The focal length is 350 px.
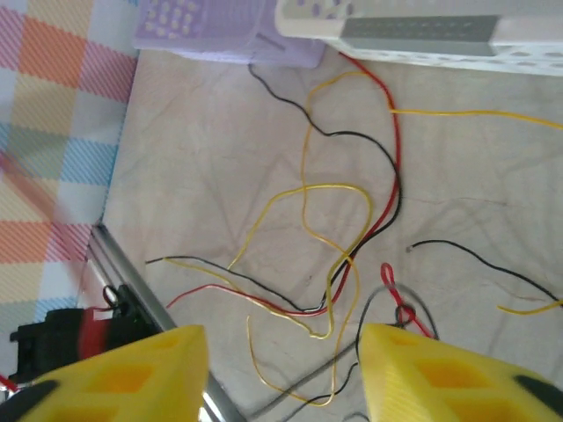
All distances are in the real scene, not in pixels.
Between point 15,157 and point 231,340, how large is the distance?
0.52 metres

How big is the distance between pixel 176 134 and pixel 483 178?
401 mm

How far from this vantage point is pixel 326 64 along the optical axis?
0.993 feet

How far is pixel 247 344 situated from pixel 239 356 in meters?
0.02

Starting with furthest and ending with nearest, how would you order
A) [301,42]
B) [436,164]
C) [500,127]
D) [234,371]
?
[234,371] → [301,42] → [436,164] → [500,127]

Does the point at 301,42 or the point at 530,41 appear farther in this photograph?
the point at 301,42

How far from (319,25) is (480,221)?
152 millimetres

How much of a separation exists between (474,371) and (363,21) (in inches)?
6.83

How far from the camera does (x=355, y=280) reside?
0.27 metres

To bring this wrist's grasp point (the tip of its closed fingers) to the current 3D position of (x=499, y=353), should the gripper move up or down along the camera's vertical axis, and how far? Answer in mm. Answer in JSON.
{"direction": "down", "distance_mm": 46}

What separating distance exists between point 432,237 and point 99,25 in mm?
663

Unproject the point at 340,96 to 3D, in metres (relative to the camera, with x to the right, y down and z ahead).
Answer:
(0.053, -0.098, 0.290)

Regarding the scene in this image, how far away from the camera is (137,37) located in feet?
1.36

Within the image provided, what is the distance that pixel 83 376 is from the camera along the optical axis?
6.6cm

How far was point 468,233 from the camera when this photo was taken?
213 millimetres

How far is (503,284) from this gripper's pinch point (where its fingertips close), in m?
0.17

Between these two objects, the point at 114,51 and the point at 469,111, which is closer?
the point at 469,111

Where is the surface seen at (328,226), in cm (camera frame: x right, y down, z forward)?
(4.3, 1.2, 28.9)

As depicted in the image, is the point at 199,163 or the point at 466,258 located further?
the point at 199,163

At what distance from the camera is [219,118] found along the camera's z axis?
1.368ft

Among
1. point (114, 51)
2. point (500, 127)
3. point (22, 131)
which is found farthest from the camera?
point (114, 51)

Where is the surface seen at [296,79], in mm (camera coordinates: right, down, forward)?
(19, -126, 327)

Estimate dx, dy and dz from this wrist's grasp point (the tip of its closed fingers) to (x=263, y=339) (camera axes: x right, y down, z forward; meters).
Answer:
(-0.015, 0.088, 0.241)

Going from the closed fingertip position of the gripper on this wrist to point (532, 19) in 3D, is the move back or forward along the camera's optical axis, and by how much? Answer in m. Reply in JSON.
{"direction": "forward", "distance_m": 0.034}

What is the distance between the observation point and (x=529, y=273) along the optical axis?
18.9cm

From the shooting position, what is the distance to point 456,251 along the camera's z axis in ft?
0.71

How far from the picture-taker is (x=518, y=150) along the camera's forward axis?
7.75 inches
